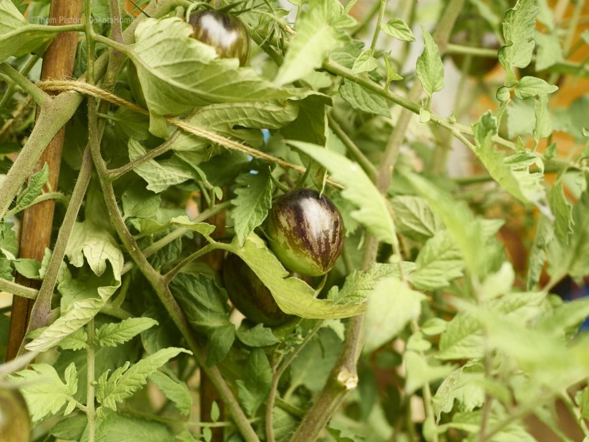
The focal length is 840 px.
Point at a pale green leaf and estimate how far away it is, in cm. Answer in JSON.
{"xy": [189, 70], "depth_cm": 37.5}
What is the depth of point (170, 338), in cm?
45.9
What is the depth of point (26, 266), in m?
0.41
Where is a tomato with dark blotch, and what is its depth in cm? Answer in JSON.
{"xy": [305, 232], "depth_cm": 42.7}
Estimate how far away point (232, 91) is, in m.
0.37
